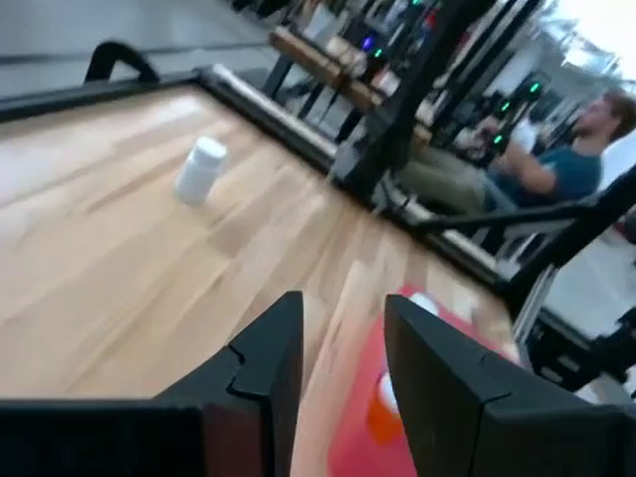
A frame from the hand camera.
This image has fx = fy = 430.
[request] What depth would a depth sensor at the camera report for the surface at (531,288)? Roughly is fine. Tell me briefly.
[reply] The surface at (531,288) sits about 32 inches away.
[request] dist the surface at (33,43) to the seated person located at (575,170)? Roughly is fine. Tell me briefly.
[reply] Best guess: 115 inches.
[request] What distance separates the seated person located at (575,170) from the camera? Roughly is fine. Tell me briefly.
[reply] Looks like 85 inches.
[request] Checking: how far is the surface at (33,43) from my camera right now? Roughly is fine. Tell me briefly.
[reply] 90 inches from the camera.
[request] Estimate how far from the lens the surface at (394,239) is. Roughly is fine. Tell me briefly.
[reply] About 31 inches from the camera.
